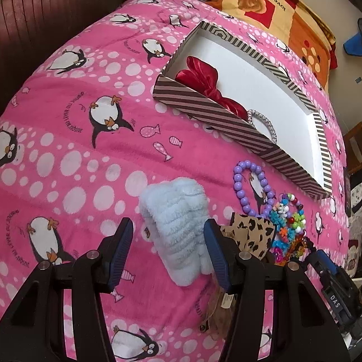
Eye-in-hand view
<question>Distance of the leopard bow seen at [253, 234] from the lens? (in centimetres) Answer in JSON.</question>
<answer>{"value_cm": 13.8}</answer>
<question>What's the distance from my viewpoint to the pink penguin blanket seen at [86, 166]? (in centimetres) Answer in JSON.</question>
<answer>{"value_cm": 13.1}</answer>
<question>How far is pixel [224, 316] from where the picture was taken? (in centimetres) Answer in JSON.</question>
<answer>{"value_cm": 11.7}</answer>
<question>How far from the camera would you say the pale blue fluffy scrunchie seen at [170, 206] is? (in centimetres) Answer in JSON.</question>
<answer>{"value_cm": 11.2}</answer>
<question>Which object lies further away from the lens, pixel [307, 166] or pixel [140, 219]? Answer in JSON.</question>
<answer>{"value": "pixel [307, 166]"}</answer>
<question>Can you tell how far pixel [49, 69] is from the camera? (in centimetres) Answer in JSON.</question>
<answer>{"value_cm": 13.0}</answer>
